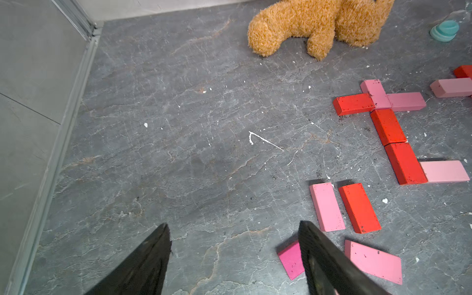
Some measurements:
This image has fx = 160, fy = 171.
how far ahead of the gripper tips is the teddy bear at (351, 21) along its axis
Round it. Write numbers in words.
thirty-three centimetres
How far away from the fingertips is the red rectangular block at (359, 209)? Round it. Write numbers in words.
twenty-three centimetres
How far is the pink block at (330, 219) from me, looking through this camera? Round it. Write numbers in words.
twenty-three centimetres
how far left or right do the fingers have to go to be in line with the pink block at (330, 219)
Round it. Write numbers in words.
thirteen centimetres to the right
To center the gripper on the teddy bear, go left or right?
right
My camera shows the teddy bear; should I move up or down in this frame to point straight at it?
up
